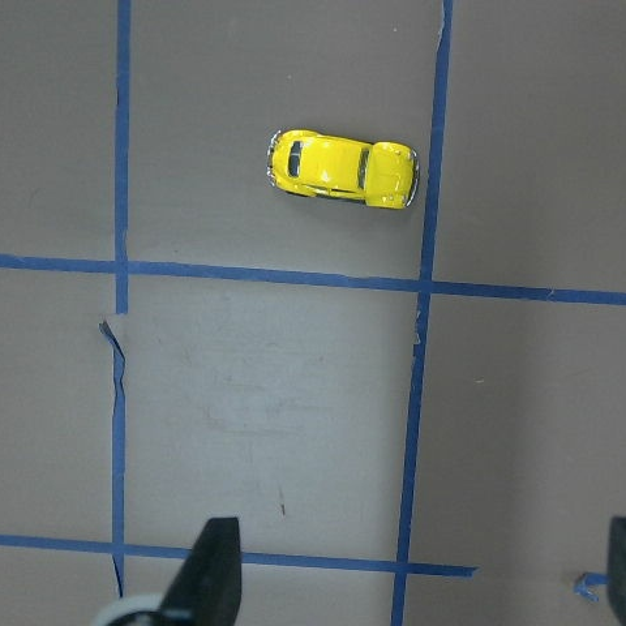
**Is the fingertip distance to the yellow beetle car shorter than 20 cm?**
Nope

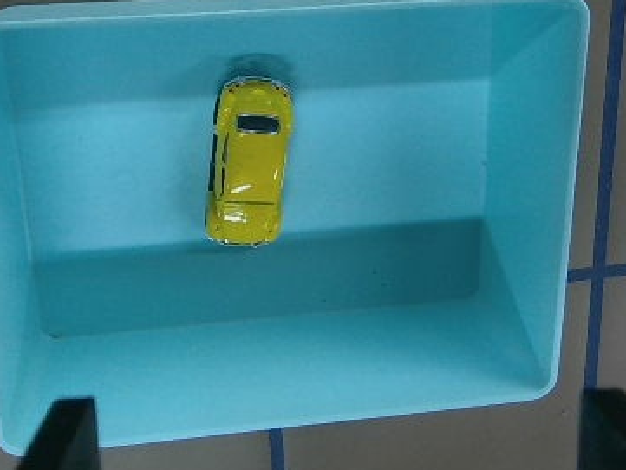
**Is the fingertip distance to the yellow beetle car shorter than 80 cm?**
Yep

